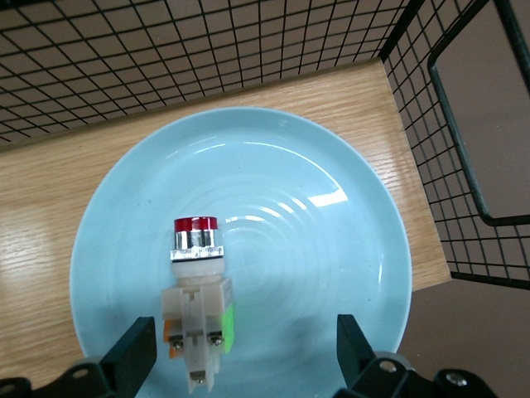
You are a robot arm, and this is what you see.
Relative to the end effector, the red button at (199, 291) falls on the left.
